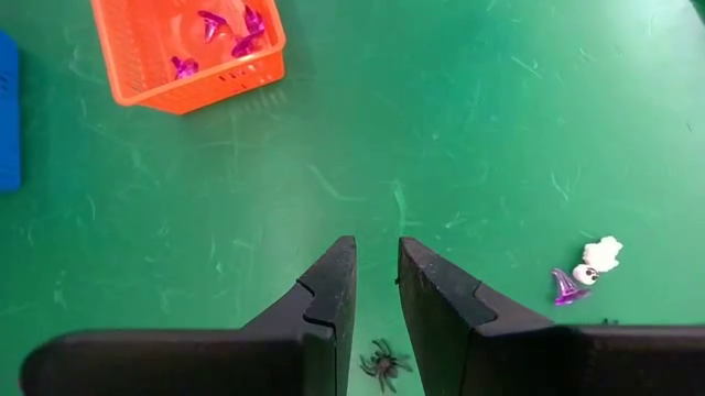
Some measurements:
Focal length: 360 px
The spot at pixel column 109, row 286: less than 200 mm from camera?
no
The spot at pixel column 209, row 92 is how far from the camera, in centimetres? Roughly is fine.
The spot at pixel column 209, row 92 sits about 25 cm away.
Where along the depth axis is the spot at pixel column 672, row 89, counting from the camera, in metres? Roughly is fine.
Maybe 0.25 m.
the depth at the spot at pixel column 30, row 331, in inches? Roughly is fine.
10 in.
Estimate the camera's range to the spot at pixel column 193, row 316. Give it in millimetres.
Somewhere near 251 mm.
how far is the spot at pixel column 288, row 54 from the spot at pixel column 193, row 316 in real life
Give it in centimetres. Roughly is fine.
About 21 cm, straight-line.
